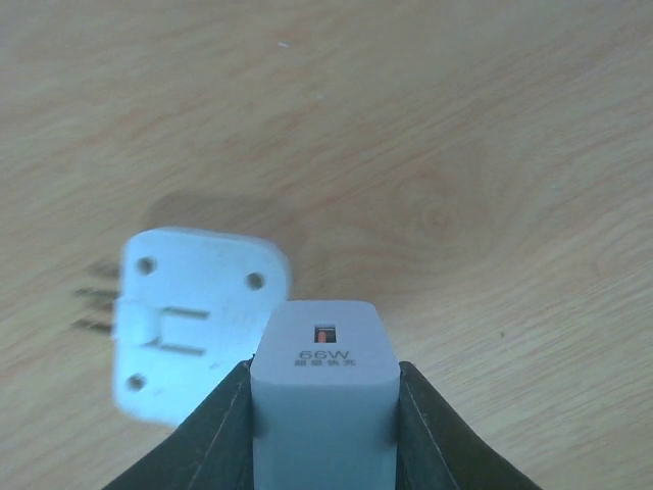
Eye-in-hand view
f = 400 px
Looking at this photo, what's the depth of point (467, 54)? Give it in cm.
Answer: 13.5 cm
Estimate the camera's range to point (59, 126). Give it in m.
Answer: 0.142 m
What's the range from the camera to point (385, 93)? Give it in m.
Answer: 0.137 m
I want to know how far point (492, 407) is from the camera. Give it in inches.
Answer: 5.8 in
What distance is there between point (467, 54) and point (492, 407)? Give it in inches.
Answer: 5.0 in
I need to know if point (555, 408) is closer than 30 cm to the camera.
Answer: yep
